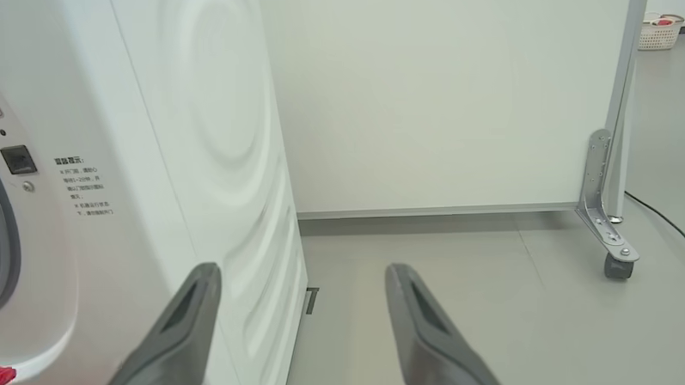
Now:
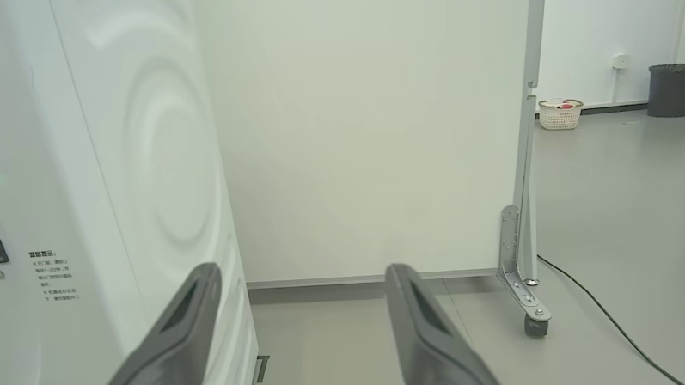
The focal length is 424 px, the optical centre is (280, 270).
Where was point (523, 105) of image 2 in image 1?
[631, 5]
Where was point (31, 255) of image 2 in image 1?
[57, 162]
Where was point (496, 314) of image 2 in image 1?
[572, 253]
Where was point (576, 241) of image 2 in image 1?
[670, 174]
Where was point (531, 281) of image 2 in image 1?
[614, 218]
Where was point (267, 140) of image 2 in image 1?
[322, 51]
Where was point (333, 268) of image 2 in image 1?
[389, 199]
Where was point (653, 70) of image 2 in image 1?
out of view
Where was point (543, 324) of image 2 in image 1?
[628, 265]
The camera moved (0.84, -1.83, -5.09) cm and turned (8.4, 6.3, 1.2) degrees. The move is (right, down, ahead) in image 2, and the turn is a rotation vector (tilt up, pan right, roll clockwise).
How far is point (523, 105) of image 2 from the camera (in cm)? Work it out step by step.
In image 1: (631, 5)
Lens distortion: too large to triangulate
Depth ≈ 87.2 cm
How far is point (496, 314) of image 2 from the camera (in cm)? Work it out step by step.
In image 1: (572, 253)
Lens distortion: too large to triangulate
Depth ≈ 102.0 cm
